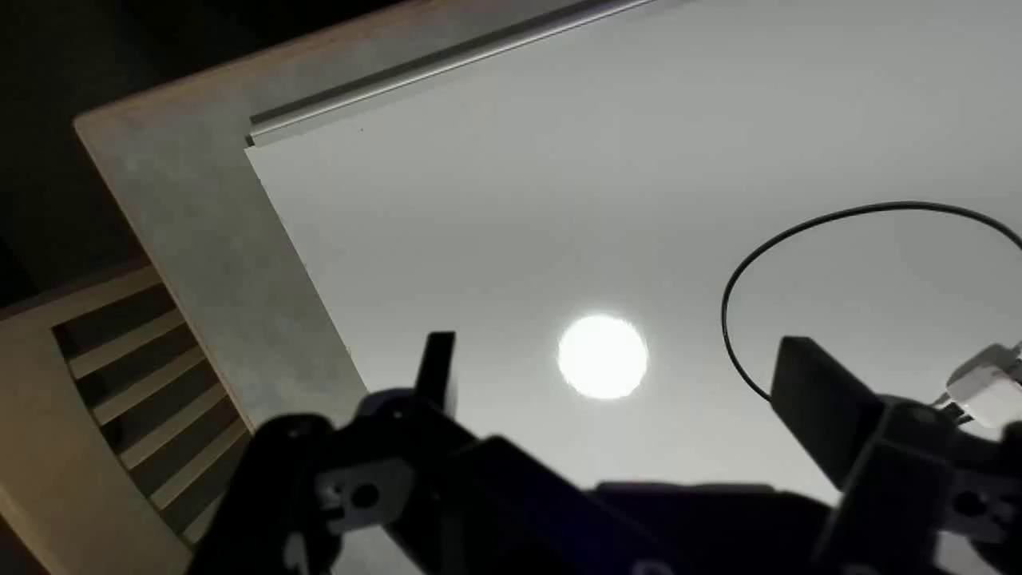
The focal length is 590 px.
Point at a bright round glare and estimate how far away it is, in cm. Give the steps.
Location: (601, 350)
Opposite edges: (558, 350), (647, 364)
Apparent size = √((647 − 558)² + (364 − 350)²) = 90 px
True size ≈ 8.9 cm
Distance = focal length × true size / apparent size = 590 × 8.9 / 90 = 58.3 cm
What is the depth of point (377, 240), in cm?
55.4
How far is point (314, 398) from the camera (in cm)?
65.4
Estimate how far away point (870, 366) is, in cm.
55.3
